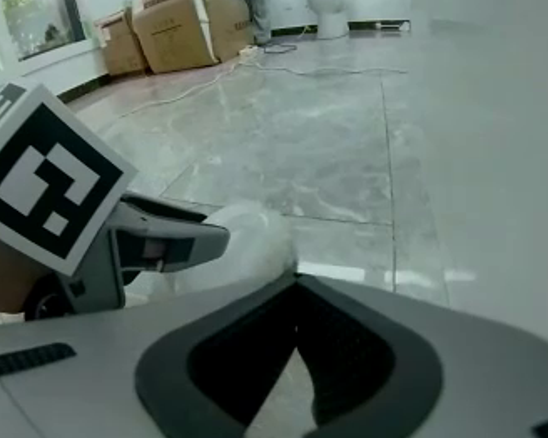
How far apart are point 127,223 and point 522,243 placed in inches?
9.01

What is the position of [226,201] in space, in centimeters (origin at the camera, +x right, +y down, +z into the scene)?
(-7.8, -2.7, 41.3)

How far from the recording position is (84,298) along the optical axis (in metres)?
0.118

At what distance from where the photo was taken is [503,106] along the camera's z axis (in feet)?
0.390

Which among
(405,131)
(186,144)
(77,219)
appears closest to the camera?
(77,219)

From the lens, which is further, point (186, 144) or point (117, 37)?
point (117, 37)

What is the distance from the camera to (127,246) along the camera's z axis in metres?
0.145

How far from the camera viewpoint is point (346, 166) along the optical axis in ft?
1.388

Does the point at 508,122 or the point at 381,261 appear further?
the point at 381,261

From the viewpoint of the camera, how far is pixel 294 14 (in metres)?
2.188

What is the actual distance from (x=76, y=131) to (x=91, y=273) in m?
0.070

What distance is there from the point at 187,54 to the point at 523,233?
1825 mm

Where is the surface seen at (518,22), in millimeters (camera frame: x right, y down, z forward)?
(145, -106, 79)

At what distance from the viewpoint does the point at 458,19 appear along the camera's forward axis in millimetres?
155

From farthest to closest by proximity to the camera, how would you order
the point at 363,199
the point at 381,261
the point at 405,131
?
the point at 405,131 > the point at 363,199 > the point at 381,261

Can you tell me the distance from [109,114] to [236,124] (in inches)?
29.99

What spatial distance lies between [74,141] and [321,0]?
2.226m

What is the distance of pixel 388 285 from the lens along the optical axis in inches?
10.37

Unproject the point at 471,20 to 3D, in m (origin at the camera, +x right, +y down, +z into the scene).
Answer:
(0.168, -0.157, 0.132)

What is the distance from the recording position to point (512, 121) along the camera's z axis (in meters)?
0.113

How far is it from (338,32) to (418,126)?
74.77 inches

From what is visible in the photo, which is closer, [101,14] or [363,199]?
[363,199]

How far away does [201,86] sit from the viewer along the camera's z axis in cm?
103.5
